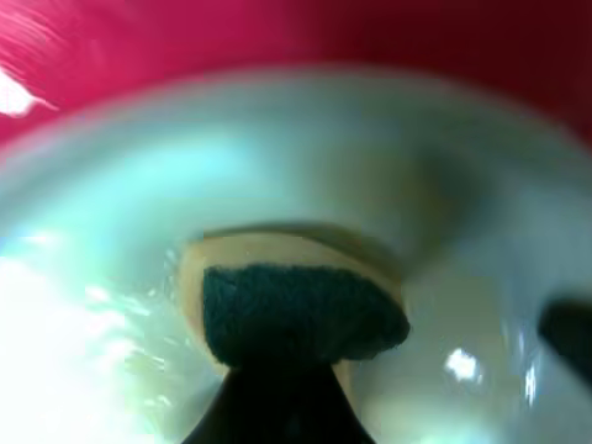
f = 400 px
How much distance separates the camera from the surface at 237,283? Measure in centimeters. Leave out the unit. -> 8
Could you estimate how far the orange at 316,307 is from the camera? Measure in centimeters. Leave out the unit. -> No orange in view.
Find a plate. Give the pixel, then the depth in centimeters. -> 73,322, 8 centimetres
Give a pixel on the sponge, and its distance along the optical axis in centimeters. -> 301,307, 9 centimetres
